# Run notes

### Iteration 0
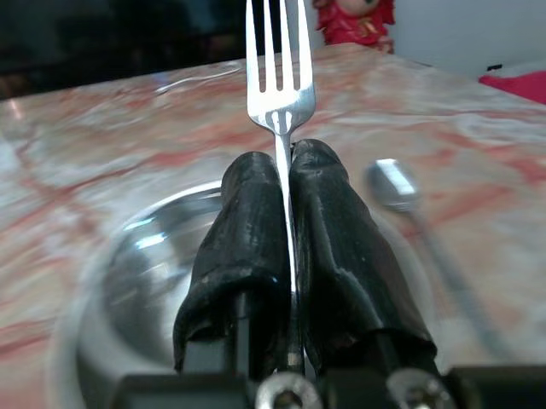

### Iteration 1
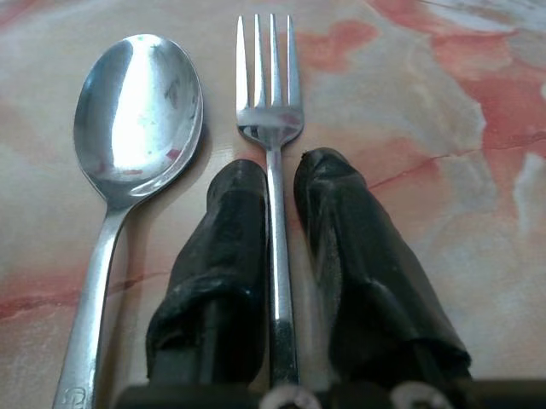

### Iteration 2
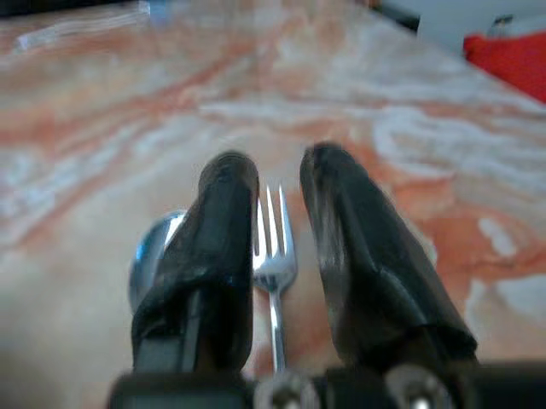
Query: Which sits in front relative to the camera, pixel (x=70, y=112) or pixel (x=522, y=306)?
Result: Pixel (x=522, y=306) is nearer the lens.
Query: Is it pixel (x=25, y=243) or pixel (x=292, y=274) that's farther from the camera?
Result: Pixel (x=25, y=243) is further away.
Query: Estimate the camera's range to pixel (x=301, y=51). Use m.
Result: The camera is 0.38 metres from pixel (x=301, y=51).
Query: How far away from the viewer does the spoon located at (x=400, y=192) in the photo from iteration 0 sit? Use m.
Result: Maybe 0.27 metres.
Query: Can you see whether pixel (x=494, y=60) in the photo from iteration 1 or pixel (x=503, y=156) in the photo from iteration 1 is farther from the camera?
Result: Pixel (x=494, y=60) in the photo from iteration 1 is the more distant one.
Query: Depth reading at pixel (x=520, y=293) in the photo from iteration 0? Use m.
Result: The depth is 0.21 metres.
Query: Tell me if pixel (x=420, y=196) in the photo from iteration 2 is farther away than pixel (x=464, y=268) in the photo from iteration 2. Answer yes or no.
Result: yes
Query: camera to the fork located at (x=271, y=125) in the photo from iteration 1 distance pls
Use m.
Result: About 0.12 metres.
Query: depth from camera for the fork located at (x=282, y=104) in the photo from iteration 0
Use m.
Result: It's about 0.11 metres away.
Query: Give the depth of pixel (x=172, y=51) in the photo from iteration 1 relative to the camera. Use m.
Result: Estimated at 0.12 metres.
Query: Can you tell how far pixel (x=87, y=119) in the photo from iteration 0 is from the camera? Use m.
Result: Close to 0.60 metres.
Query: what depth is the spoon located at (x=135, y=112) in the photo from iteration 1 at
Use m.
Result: Around 0.12 metres.
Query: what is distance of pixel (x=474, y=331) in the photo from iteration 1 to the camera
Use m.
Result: Depth: 0.09 metres.
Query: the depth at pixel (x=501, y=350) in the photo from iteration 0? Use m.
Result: Approximately 0.18 metres.
